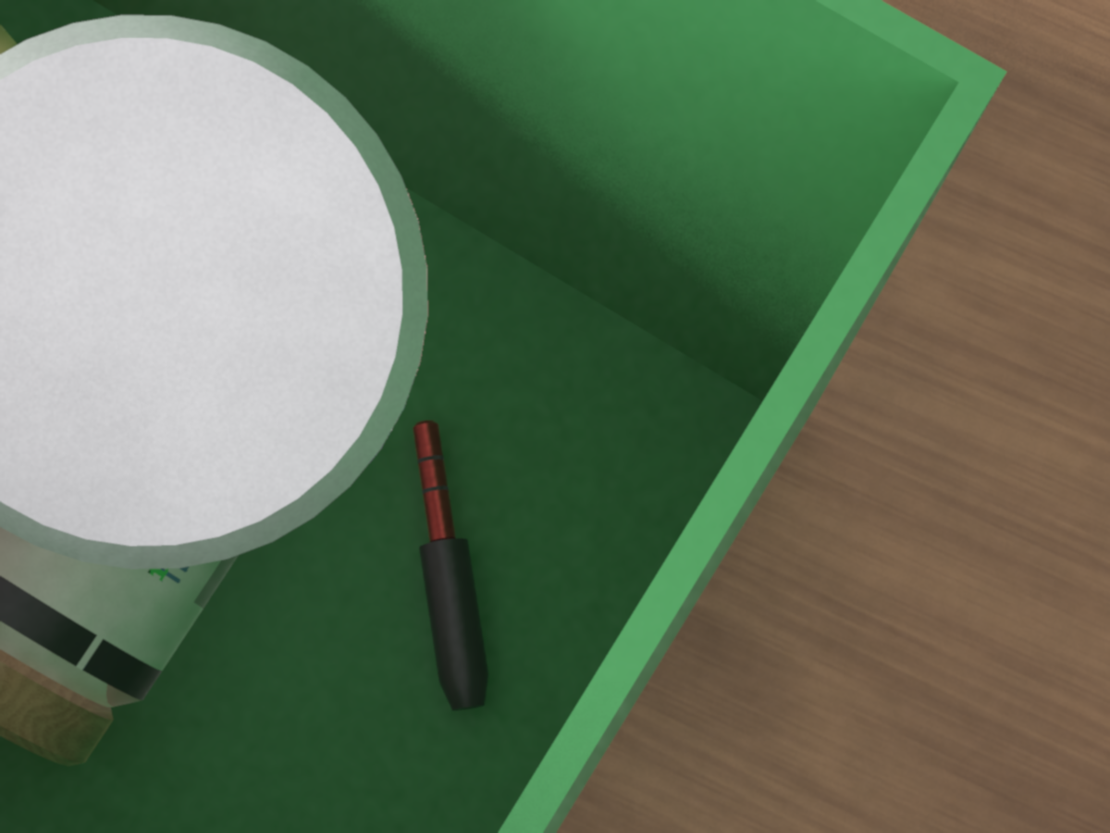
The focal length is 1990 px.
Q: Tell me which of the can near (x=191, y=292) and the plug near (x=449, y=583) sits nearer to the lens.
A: can
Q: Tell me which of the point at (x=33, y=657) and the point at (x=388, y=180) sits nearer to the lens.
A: point at (x=388, y=180)
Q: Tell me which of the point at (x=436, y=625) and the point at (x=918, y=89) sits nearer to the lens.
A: point at (x=918, y=89)
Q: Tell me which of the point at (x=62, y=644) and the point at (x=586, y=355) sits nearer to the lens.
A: point at (x=62, y=644)
